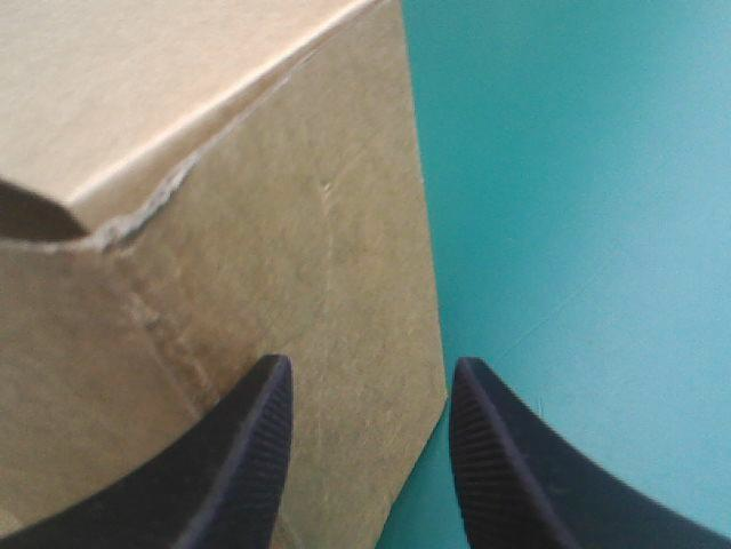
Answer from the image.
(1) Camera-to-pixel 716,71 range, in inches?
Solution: 12.0 in
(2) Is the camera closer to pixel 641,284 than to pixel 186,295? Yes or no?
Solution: No
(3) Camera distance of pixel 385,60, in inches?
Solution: 5.1 in
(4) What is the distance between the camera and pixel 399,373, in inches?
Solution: 7.8 in
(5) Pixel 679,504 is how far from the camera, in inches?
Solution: 8.3 in
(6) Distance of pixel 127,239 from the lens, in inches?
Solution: 3.3 in
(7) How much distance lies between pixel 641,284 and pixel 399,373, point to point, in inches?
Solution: 5.2 in
